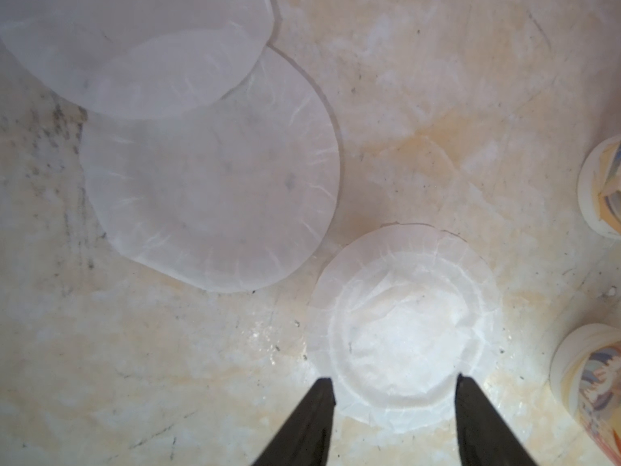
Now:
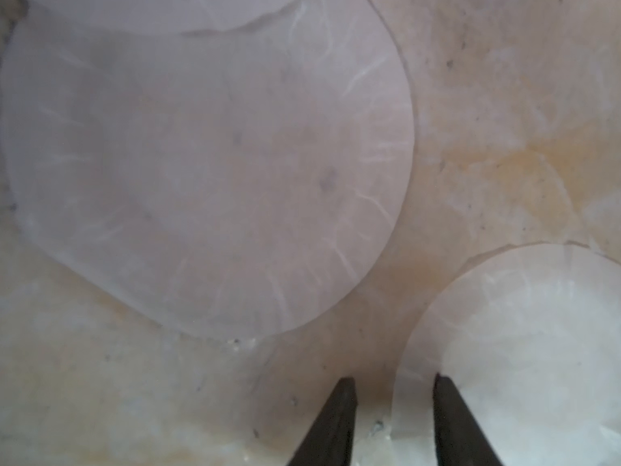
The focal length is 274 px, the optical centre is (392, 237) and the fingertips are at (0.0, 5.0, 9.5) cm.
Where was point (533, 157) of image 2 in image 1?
[421, 138]
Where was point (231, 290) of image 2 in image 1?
[244, 260]
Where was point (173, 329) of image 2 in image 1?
[213, 291]
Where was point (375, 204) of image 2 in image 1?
[322, 189]
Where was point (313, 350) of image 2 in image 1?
[303, 289]
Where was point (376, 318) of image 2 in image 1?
[337, 262]
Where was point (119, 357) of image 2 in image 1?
[184, 315]
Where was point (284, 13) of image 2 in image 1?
[242, 84]
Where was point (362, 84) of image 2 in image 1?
[299, 117]
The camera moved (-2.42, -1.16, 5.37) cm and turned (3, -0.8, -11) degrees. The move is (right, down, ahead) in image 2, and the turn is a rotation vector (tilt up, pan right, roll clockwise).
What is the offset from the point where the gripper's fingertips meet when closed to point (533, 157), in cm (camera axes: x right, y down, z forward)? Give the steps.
Same point in image 1: (421, 138)
Lens distortion: small
Without the rotation = (421, 138) rotated by (-3, 0.8, 11) degrees = (441, 161)
Shift in x = 441 - 533 = -92 px
Pixels from centre = 441 - 392 = 49 px
Depth = (focal length * move right - pixels from centre * move ahead) / shift = (274 * (-2.42) - 49 * 5.37) / (-92) = (-663.08 - 263.13) / (-92) = -926.21 / (-92) = 10.1 cm
Right of the camera = (x - centre x) * depth / focal length = (533 - 392) * 10.1 / 274 = 5.2 cm
Down from the camera = (y - centre y) * depth / focal length = (157 - 237) * 10.1 / 274 = -2.9 cm
Offset = (right, down, depth) - fingertips = (5.2, -2.9, 10.1) - (0.0, 5.0, 9.5) = (5.2, -7.9, 0.6) cm
Between the fingers? no
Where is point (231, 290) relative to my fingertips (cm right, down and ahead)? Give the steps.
Same point in image 1: (244, 260)
Lens distortion: small
Without the rotation = (244, 260) rotated by (-3, 0.8, 11) degrees = (245, 246)
Shift in y = 246 - 290 = -44 px
Pixels from centre = 246 - 237 = 9 px
Depth = (focal length * move down - pixels from centre * move ahead) / shift = (274 * (-1.16) - 9 * 5.37) / (-44) = (-317.84 - 48.33) / (-44) = -366.17 / (-44) = 8.3 cm
Right of the camera = (x - centre x) * depth / focal length = (231 - 392) * 8.3 / 274 = -4.9 cm
Down from the camera = (y - centre y) * depth / focal length = (290 - 237) * 8.3 / 274 = 1.6 cm
Offset = (right, down, depth) - fingertips = (-4.9, 1.6, 8.3) - (0.0, 5.0, 9.5) = (-4.9, -3.4, -1.2) cm
Between the fingers? no
